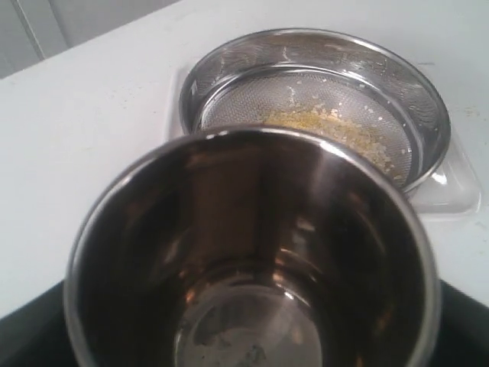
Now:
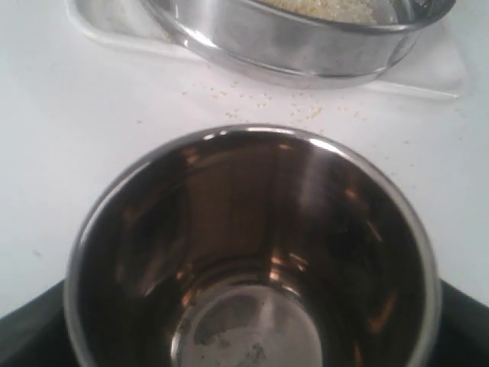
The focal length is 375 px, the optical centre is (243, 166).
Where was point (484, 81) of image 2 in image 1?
out of view
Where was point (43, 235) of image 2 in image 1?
out of view
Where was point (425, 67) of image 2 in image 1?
[441, 190]
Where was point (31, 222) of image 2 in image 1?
out of view
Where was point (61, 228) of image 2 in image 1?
out of view
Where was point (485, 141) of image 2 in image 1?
out of view
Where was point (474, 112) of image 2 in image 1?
out of view
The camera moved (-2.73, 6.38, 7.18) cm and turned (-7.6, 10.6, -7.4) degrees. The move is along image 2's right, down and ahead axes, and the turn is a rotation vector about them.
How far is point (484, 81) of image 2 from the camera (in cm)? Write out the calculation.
Match in image 1: out of view, so can't triangulate
Depth by eye ≈ 28.3 cm
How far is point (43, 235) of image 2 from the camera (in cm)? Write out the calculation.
Match in image 1: out of view, so can't triangulate
Depth by eye ≈ 15.8 cm
